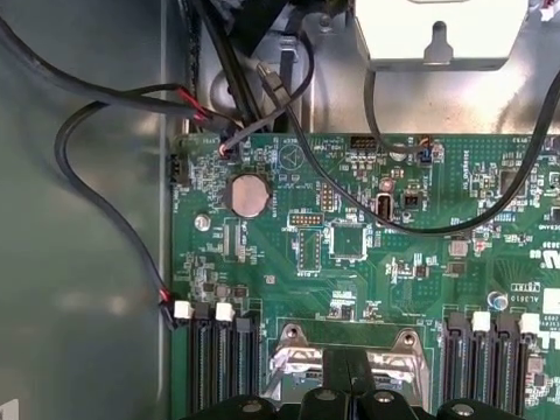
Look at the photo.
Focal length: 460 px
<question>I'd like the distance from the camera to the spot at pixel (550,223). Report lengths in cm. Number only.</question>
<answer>19.9</answer>
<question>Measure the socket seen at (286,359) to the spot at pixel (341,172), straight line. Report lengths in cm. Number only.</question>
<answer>9.4</answer>
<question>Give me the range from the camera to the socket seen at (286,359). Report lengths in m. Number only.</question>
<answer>0.219</answer>
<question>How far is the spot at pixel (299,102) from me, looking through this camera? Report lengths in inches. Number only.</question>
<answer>9.3</answer>
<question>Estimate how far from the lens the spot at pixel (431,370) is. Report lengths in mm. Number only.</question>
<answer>208</answer>
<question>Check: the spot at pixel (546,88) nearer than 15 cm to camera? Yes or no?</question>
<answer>no</answer>
